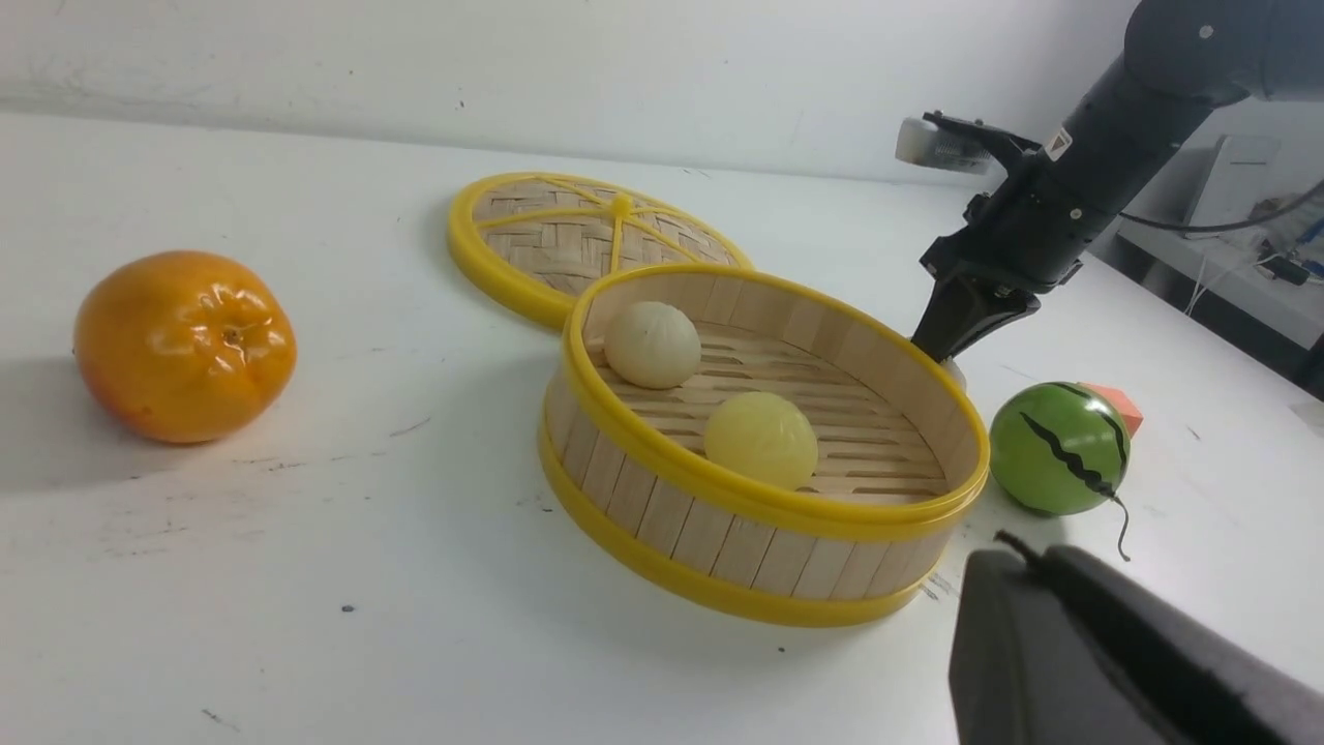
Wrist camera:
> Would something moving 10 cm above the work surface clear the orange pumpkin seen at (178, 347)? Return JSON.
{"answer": true}
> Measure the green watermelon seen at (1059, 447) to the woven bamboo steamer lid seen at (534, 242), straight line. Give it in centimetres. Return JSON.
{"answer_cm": 33.8}
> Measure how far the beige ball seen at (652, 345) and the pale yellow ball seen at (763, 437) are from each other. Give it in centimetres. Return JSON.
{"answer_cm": 8.1}
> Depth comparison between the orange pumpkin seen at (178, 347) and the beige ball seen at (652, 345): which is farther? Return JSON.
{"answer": "beige ball"}
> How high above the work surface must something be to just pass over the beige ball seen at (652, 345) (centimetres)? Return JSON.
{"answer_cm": 6.5}
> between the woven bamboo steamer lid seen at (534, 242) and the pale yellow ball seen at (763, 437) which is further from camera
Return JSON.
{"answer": "woven bamboo steamer lid"}
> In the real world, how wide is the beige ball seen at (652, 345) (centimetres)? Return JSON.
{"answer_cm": 5.1}
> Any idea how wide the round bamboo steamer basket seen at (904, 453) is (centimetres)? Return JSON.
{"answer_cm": 19.9}
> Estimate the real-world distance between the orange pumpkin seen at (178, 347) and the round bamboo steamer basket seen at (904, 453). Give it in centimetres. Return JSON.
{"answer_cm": 35.4}
